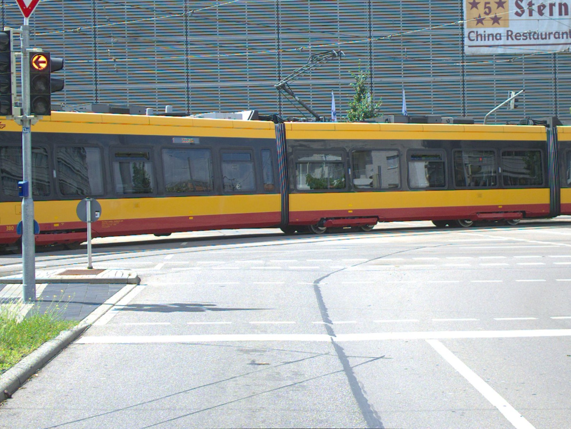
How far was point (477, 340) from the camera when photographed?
12.4 m

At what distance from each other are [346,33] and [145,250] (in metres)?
44.8

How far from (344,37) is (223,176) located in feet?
120

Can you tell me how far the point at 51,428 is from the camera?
785 cm

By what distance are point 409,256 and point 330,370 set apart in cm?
1460

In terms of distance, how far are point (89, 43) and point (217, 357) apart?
62.6 metres

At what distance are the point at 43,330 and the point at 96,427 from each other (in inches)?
165

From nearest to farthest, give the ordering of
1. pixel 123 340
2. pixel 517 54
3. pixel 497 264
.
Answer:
pixel 123 340
pixel 497 264
pixel 517 54

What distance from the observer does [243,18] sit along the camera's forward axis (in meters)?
71.4

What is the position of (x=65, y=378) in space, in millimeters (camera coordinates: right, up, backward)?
(-1770, -1309, -9838)

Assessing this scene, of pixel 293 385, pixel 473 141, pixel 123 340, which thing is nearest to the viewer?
pixel 293 385

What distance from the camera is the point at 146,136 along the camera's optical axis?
102ft

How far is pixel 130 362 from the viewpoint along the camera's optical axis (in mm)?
10717

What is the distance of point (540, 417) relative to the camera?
8.24 meters

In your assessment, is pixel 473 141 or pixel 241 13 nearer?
pixel 473 141

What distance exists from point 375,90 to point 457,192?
25.0m

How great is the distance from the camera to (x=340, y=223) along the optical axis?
36796mm

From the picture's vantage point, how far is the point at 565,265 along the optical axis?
22339 mm

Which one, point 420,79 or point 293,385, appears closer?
point 293,385

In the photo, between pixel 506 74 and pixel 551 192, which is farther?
pixel 506 74

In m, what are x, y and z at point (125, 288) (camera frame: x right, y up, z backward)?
(-2.35, -1.08, -18.00)

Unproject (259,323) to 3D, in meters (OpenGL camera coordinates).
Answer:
(-0.29, -1.22, -13.83)

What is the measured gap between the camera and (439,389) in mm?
9342
